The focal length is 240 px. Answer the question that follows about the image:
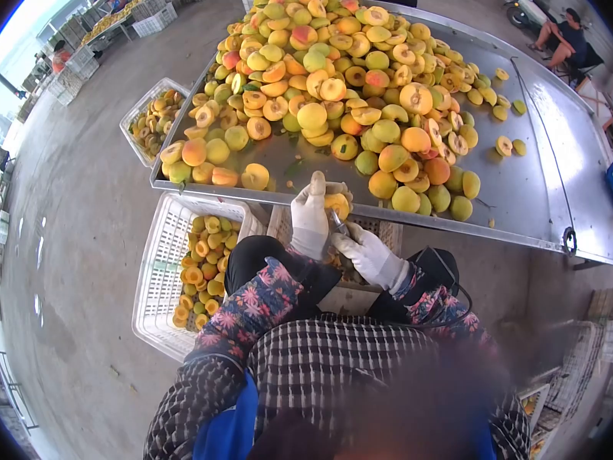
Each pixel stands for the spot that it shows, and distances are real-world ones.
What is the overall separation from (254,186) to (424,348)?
44.4 cm

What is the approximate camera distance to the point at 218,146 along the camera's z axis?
0.511m

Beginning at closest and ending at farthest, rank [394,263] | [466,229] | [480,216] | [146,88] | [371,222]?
[394,263] → [466,229] → [480,216] → [371,222] → [146,88]

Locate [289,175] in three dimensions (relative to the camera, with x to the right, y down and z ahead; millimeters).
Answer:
(-40, -125, 539)

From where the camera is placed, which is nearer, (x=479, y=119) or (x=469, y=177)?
(x=469, y=177)

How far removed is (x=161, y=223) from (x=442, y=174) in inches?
33.43

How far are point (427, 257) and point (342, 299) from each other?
1.817 ft

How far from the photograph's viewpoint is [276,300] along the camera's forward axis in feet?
1.132

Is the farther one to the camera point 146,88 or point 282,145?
point 146,88

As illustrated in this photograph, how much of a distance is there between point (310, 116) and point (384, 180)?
0.699ft

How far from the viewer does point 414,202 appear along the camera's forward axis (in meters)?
0.441

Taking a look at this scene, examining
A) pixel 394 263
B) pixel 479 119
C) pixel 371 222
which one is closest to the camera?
pixel 394 263

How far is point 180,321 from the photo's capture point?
2.614 feet

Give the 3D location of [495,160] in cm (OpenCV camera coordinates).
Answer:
(53.2, -19.2, 48.2)

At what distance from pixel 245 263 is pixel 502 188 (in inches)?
26.70

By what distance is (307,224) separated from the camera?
347mm

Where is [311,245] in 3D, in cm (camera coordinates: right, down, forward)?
(0.7, 2.4, 35.4)

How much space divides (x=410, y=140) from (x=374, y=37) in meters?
0.324

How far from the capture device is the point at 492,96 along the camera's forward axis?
49.9 centimetres

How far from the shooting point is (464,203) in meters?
0.450

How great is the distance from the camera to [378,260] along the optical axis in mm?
327

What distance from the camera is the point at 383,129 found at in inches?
17.13

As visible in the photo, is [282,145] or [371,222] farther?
[371,222]
